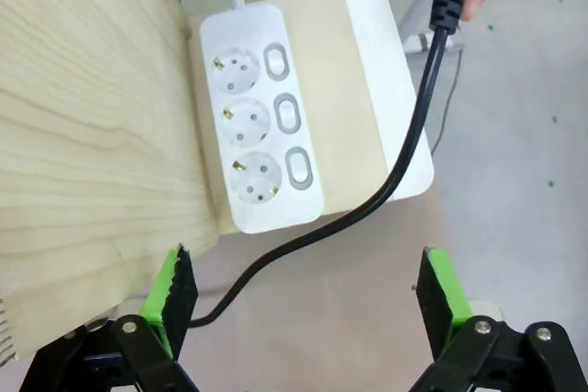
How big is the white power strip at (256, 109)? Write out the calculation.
Physical size ≈ 17.2 cm
Edge pixels: (235, 9), (282, 227)
Size in the image = √((282 − 235)² + (227 − 9)²) = 223 px
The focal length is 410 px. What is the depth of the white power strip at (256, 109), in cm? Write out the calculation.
Depth = focal length × physical size ÷ size in the image = 410 × 17.2 ÷ 223 = 31.6 cm
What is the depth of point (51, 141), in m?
0.102
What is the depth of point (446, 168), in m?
1.305
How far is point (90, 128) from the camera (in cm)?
13.0
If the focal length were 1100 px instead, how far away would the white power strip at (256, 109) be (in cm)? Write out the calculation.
Depth = focal length × physical size ÷ size in the image = 1100 × 17.2 ÷ 223 = 84.8 cm
